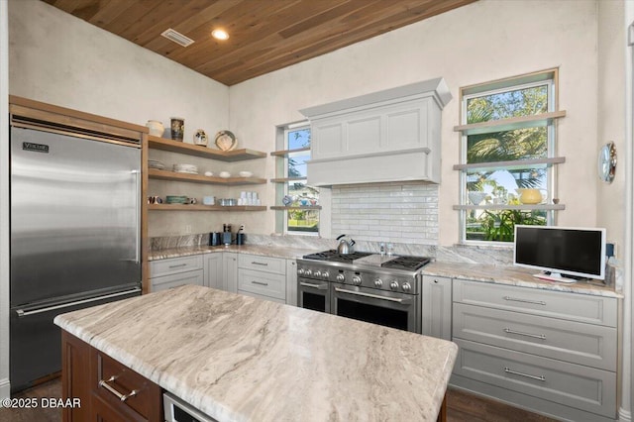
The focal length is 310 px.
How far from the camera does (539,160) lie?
8.13ft

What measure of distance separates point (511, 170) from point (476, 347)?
1.58 metres

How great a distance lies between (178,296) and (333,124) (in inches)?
88.4

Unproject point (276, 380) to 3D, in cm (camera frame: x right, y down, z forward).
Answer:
(-11, 46, 82)

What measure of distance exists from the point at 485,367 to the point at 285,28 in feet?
11.7

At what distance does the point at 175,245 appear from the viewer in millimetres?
3945

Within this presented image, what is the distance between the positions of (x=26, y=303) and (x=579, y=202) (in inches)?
169

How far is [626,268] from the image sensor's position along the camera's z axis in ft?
5.90

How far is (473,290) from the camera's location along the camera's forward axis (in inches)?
89.4

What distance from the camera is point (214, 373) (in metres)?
0.86

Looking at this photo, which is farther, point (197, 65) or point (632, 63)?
point (197, 65)

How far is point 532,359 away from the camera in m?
2.08

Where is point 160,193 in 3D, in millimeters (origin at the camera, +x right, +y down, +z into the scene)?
(-1943, -216, 3811)

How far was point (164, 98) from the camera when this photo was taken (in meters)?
3.88

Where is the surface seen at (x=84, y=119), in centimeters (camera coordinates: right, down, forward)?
(-197, -78, 260)

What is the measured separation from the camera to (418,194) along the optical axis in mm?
3096

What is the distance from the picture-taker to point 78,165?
2525mm

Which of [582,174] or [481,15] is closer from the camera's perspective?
[582,174]

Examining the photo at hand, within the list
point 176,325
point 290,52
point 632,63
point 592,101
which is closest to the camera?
point 176,325

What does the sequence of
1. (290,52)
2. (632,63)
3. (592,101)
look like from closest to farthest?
1. (632,63)
2. (592,101)
3. (290,52)

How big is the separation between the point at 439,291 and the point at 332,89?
2598 mm

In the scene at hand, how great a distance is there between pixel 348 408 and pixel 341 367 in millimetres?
197
